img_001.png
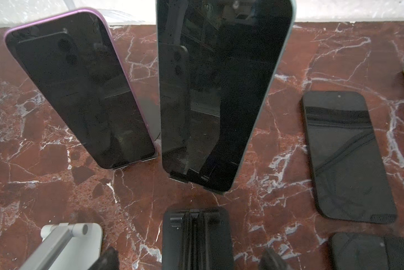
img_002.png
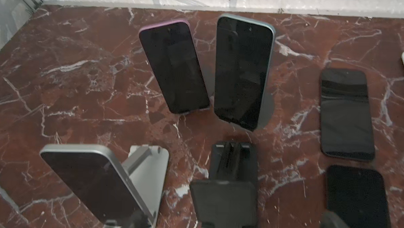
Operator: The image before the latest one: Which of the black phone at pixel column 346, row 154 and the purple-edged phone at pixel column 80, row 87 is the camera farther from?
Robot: the black phone
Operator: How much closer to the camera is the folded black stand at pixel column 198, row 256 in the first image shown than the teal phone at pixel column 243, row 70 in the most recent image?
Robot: 5.5 inches
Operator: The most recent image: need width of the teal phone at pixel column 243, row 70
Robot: 2.7 inches
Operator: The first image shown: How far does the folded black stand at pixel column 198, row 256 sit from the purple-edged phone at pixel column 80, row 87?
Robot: 6.3 inches
